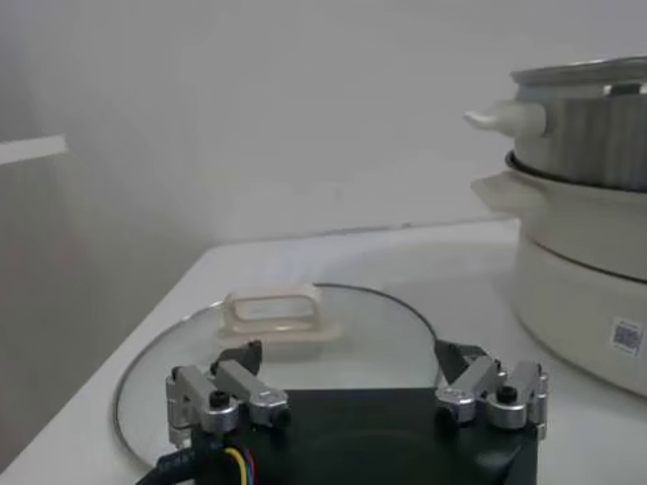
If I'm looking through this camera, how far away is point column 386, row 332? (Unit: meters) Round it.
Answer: 0.41 meters
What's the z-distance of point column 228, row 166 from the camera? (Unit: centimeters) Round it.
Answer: 69 centimeters
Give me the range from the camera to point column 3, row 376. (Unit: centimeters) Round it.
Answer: 88 centimeters
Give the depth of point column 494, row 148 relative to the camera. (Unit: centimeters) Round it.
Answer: 65 centimeters
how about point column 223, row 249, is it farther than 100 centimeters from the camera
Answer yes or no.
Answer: no
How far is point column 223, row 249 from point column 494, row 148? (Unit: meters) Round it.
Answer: 0.45 meters
